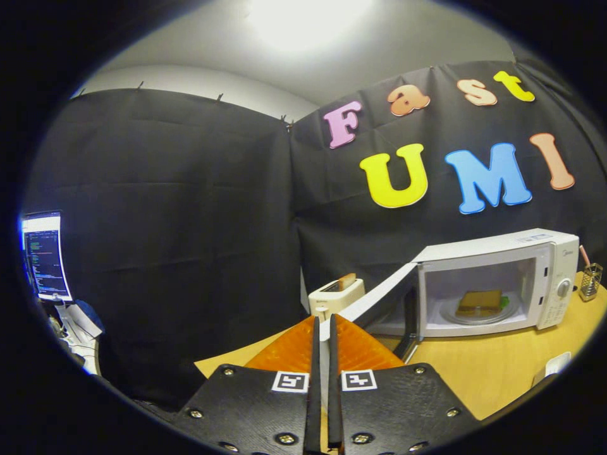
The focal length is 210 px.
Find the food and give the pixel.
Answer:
(480, 302)

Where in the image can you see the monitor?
(46, 256)

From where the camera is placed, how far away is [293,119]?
1.375m

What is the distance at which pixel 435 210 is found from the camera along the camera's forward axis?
27.92 inches

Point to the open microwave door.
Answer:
(372, 297)

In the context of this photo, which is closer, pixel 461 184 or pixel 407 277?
pixel 407 277

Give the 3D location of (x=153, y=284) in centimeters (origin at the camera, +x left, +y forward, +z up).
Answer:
(61.5, 64.1, -25.0)

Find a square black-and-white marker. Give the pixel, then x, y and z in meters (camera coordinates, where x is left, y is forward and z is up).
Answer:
(291, 381), at (0.007, 0.060, -0.070)

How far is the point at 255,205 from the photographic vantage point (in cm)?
104.4

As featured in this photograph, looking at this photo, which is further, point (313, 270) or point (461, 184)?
point (313, 270)

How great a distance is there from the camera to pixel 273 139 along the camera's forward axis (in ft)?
3.912

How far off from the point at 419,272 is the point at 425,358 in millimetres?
235

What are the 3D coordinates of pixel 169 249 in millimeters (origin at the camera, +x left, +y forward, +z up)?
(557, 725, -95)

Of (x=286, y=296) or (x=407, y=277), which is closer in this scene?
(x=407, y=277)

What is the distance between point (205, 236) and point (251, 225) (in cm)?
24.7

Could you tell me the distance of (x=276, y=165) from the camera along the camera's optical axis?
117.4 centimetres

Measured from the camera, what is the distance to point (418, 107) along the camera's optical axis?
71.8cm

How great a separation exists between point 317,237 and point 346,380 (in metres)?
1.065

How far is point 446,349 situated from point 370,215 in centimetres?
72.7

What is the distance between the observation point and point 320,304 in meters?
0.530

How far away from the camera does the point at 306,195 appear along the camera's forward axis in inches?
46.67
